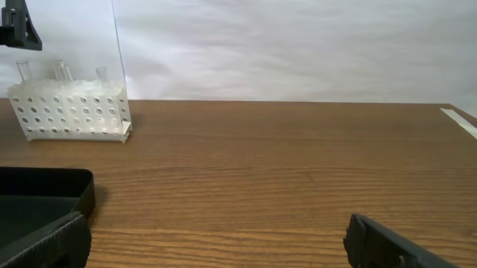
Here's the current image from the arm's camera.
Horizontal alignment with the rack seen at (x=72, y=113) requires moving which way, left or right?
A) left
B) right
A
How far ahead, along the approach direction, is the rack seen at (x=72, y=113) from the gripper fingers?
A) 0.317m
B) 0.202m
A
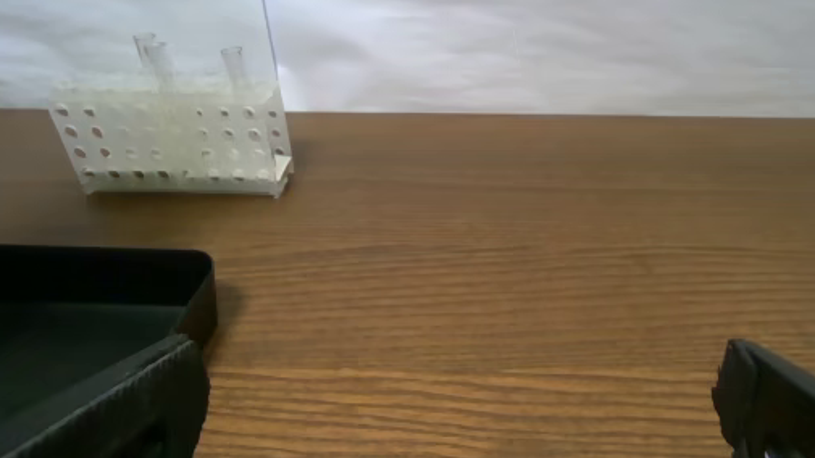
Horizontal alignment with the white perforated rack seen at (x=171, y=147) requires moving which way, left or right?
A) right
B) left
B
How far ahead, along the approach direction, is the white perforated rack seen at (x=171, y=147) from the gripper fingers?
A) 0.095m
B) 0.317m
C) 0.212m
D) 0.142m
B
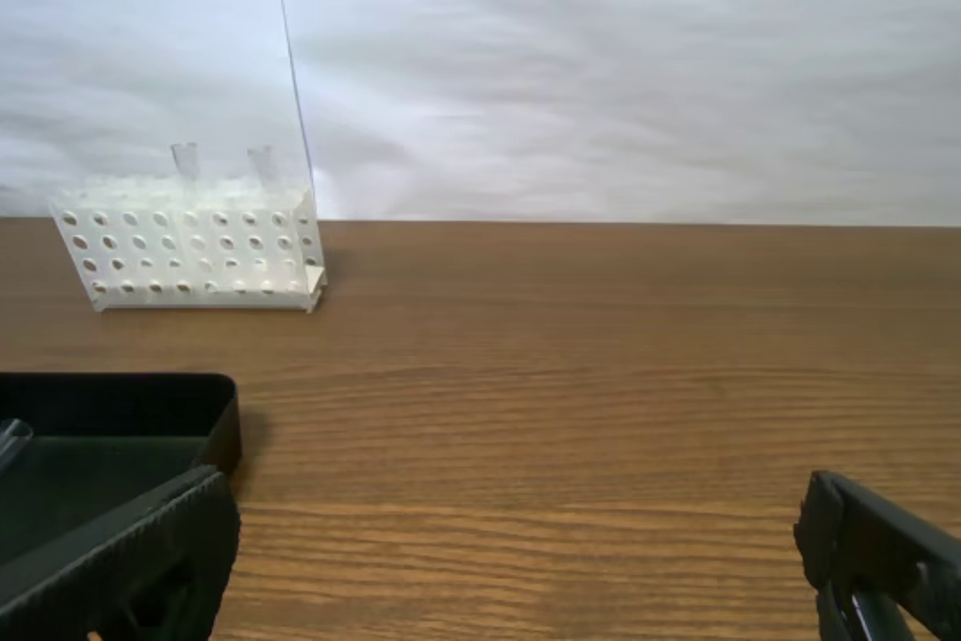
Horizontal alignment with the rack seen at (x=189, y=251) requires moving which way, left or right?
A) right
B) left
B
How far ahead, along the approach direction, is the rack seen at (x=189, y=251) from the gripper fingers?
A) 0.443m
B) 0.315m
B
